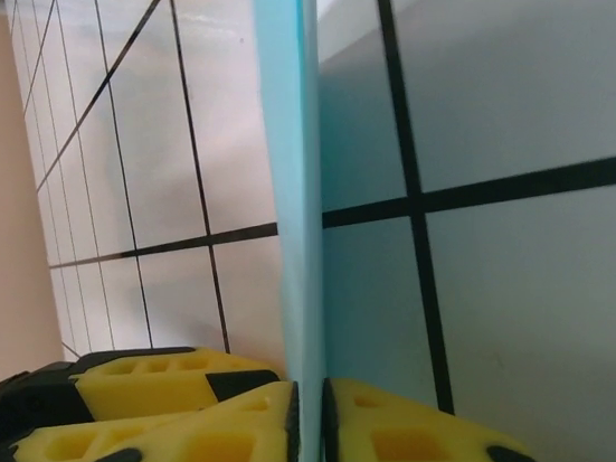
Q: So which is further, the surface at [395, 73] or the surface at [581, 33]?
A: The surface at [395, 73].
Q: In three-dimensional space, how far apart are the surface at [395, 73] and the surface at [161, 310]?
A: 181 millimetres.
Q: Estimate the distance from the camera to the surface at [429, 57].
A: 83 millimetres.
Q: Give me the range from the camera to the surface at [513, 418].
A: 79 millimetres.
